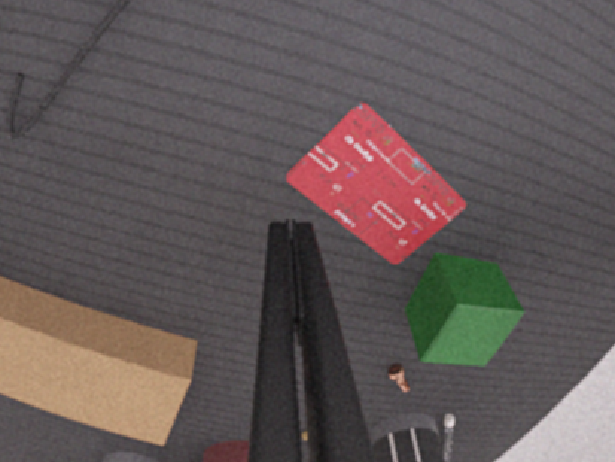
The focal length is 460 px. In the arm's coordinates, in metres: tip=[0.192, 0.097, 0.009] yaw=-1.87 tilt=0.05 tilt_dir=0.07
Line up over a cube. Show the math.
Cube: at (462, 310)
Going straight down, the gripper lands at: (284, 137)
Error right in the picture ≈ 0.090 m
Error up in the picture ≈ -0.073 m
Picture right, in the arm's axes = (cos(yaw), sin(yaw)) = (cos(-1.87), sin(-1.87)) = (-0.295, -0.956)
Picture up, in the arm's axes = (-sin(yaw), cos(yaw)) = (0.956, -0.295)
Move = error right × picture right + error up × picture up = 0.090 × (-0.295, -0.956) + (-0.073) × (0.956, -0.295) = (-0.096, -0.065) m
Target = tip + move = (0.192, 0.097) + (-0.096, -0.065) = (0.096, 0.032) m
Length of the move = √((-0.096)² + (-0.065)²) = 0.116 m
Lined up already (within 0.02 m)? 0.116 ≥ 0.02, so no
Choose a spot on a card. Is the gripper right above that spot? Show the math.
Card: at (375, 185)
Going straight down, the gripper lands at: (284, 137)
Error right in the picture ≈ 0.047 m
Error up in the picture ≈ -0.025 m
Picture right, in the arm's axes = (cos(yaw), sin(yaw)) = (cos(-1.87), sin(-1.87)) = (-0.295, -0.956)
Picture up, in the arm's axes = (-sin(yaw), cos(yaw)) = (0.956, -0.295)
Move = error right × picture right + error up × picture up = 0.047 × (-0.295, -0.956) + (-0.025) × (0.956, -0.295) = (-0.038, -0.038) m
Target = tip + move = (0.192, 0.097) + (-0.038, -0.038) = (0.154, 0.059) m
Length of the move = √((-0.038)² + (-0.038)²) = 0.054 m
Lined up (within 0.02 m)? 0.054 ≥ 0.02, so no
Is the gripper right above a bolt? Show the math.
Bolt: at (398, 373)
Going straight down, the gripper lands at: (284, 137)
Error right in the picture ≈ 0.082 m
Error up in the picture ≈ -0.167 m
Picture right, in the arm's axes = (cos(yaw), sin(yaw)) = (cos(-1.87), sin(-1.87)) = (-0.295, -0.956)
Picture up, in the arm's axes = (-sin(yaw), cos(yaw)) = (0.956, -0.295)
Move = error right × picture right + error up × picture up = 0.082 × (-0.295, -0.956) + (-0.167) × (0.956, -0.295) = (-0.184, -0.029) m
Target = tip + move = (0.192, 0.097) + (-0.184, -0.029) = (0.008, 0.068) m
Length of the move = √((-0.184)² + (-0.029)²) = 0.186 m
Lined up (within 0.02 m)? 0.186 ≥ 0.02, so no
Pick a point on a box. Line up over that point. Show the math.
Box: at (73, 358)
Going straight down, the gripper lands at: (284, 137)
Error right in the picture ≈ -0.126 m
Error up in the picture ≈ -0.130 m
Picture right, in the arm's axes = (cos(yaw), sin(yaw)) = (cos(-1.87), sin(-1.87)) = (-0.295, -0.956)
Picture up, in the arm's axes = (-sin(yaw), cos(yaw)) = (0.956, -0.295)
Move = error right × picture right + error up × picture up = -0.126 × (-0.295, -0.956) + (-0.130) × (0.956, -0.295) = (-0.087, 0.159) m
Target = tip + move = (0.192, 0.097) + (-0.087, 0.159) = (0.105, 0.256) m
Length of the move = √((-0.087)² + 0.159²) = 0.181 m
Lined up already (within 0.02 m)? 0.181 ≥ 0.02, so no
